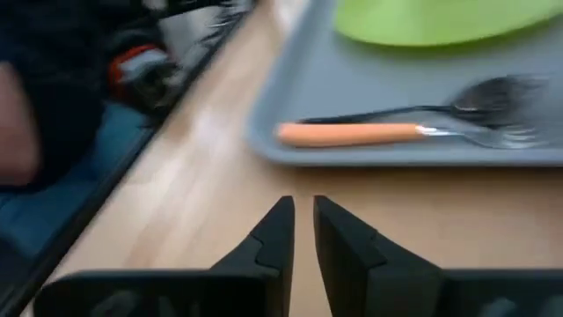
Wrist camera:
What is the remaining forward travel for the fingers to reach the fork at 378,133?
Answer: 103 mm.
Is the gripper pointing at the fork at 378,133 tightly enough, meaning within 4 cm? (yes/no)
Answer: No.
